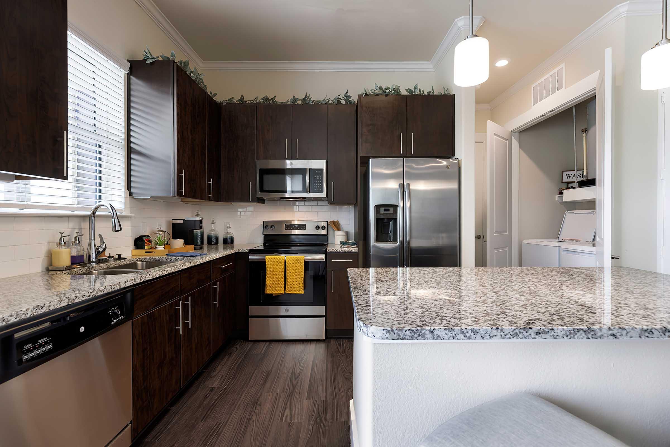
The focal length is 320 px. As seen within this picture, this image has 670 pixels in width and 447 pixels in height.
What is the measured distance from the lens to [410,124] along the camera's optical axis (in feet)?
10.3

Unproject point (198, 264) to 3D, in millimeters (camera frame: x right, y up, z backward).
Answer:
(-949, -285, -2215)

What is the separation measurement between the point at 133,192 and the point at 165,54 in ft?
4.77

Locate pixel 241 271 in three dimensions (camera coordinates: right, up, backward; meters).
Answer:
(-0.89, -0.45, -3.02)

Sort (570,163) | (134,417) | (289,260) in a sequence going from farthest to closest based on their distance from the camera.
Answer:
(570,163), (289,260), (134,417)

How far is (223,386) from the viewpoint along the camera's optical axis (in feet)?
7.16

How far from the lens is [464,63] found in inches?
49.7

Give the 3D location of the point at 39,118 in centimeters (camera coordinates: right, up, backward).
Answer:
(-117, 42, -126)

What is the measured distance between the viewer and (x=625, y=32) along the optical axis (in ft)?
8.44

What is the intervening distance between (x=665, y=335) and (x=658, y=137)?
2617mm

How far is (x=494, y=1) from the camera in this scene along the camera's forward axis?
254cm

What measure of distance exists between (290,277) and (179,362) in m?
1.17

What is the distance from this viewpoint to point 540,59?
11.2 feet

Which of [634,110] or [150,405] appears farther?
[634,110]

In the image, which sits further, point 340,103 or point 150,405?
point 340,103

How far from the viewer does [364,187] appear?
11.3 ft

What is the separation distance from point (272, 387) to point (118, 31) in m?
2.73

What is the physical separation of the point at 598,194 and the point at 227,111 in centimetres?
335

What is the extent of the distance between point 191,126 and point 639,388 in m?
2.92

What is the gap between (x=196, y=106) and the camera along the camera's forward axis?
269cm

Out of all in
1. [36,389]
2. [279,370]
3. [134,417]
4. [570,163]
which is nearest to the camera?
[36,389]

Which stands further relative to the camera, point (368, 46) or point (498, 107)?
point (498, 107)

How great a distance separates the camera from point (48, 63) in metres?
1.31
